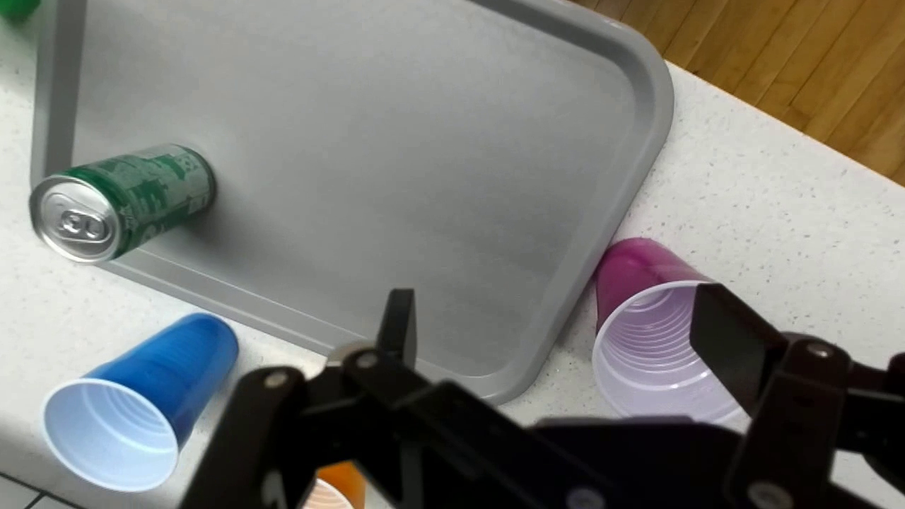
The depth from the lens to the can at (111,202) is 289 mm.
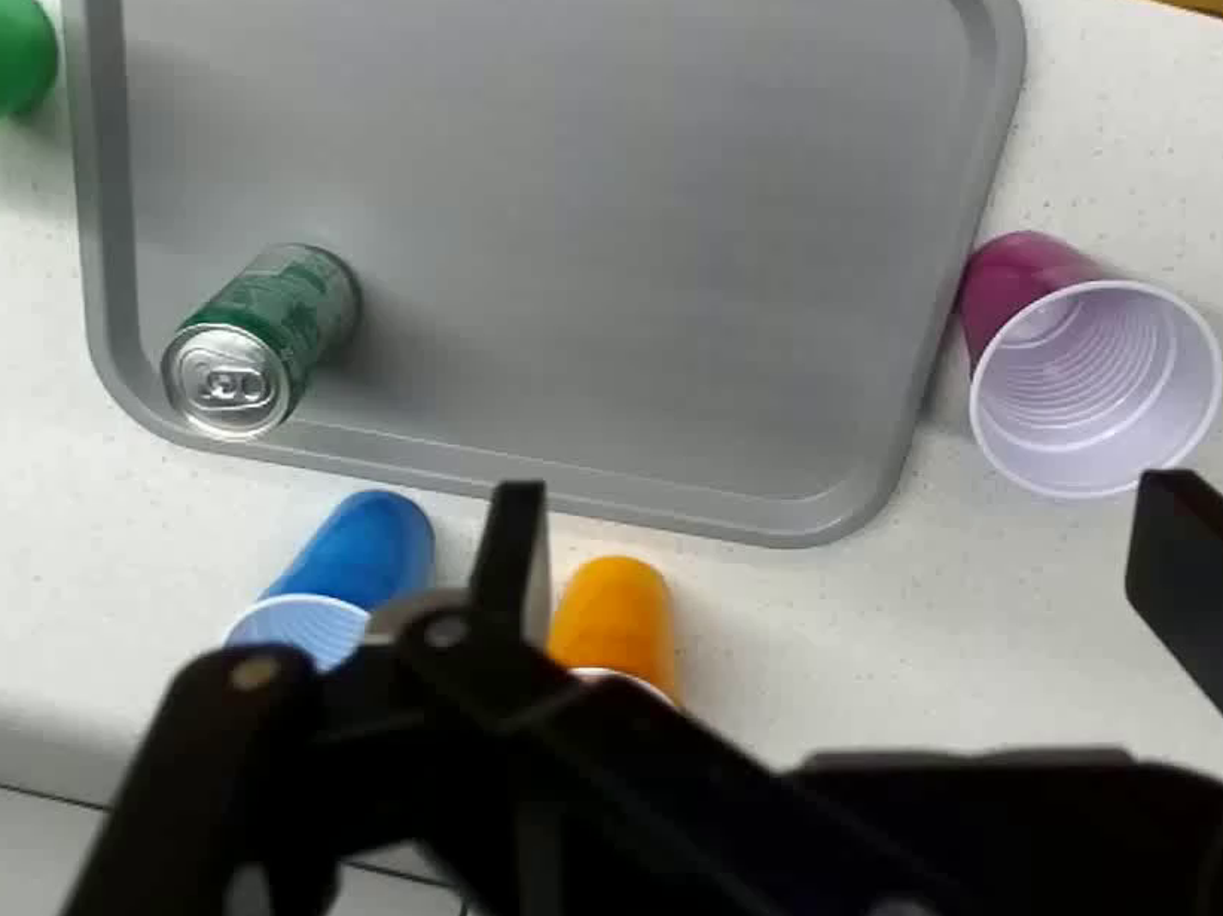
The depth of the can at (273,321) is 449 mm.
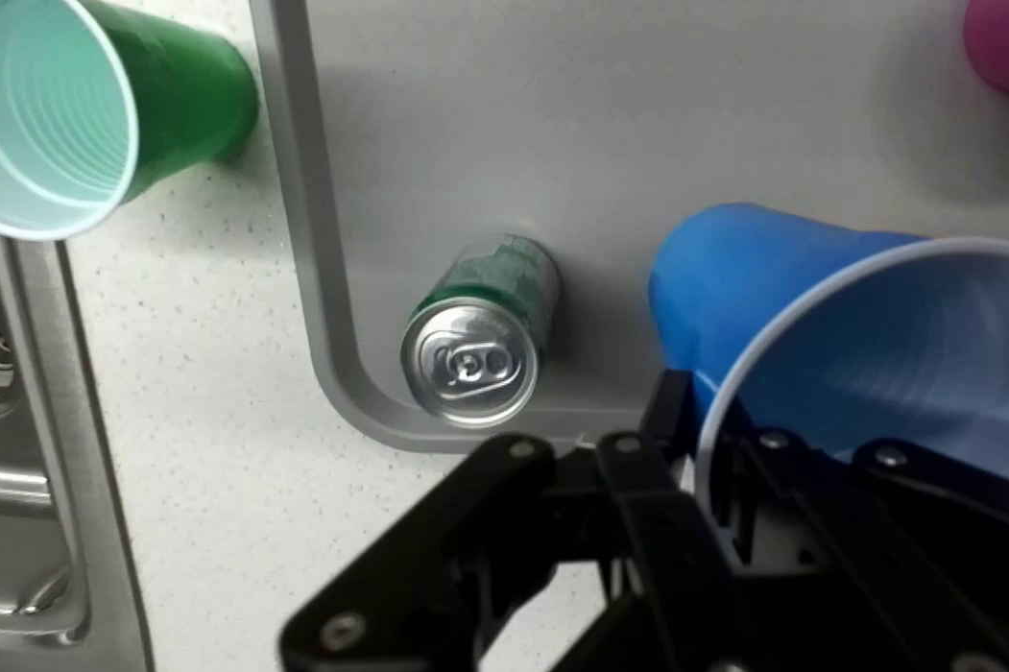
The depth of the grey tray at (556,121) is 332 mm.
